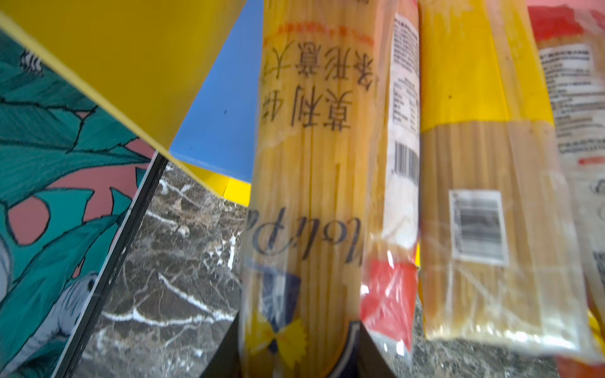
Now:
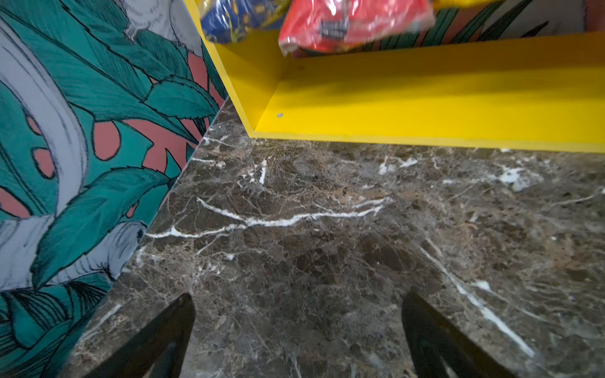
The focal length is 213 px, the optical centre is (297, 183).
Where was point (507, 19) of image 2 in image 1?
hidden
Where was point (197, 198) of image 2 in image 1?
[158, 275]
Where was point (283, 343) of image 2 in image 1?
out of view
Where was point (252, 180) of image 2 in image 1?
[220, 261]
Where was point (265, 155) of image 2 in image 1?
[234, 229]
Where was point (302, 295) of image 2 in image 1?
out of view
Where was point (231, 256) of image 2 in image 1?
[199, 352]
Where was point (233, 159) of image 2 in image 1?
[198, 226]
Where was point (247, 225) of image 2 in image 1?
[214, 319]
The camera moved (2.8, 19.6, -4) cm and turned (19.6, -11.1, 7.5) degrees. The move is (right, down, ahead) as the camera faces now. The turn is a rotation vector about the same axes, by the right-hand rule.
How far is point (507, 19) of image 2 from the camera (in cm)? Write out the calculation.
In image 1: hidden, so can't triangulate
Depth ~ 33.4 cm
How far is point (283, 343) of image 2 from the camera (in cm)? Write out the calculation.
In image 1: out of view, so can't triangulate
Depth ~ 16.8 cm
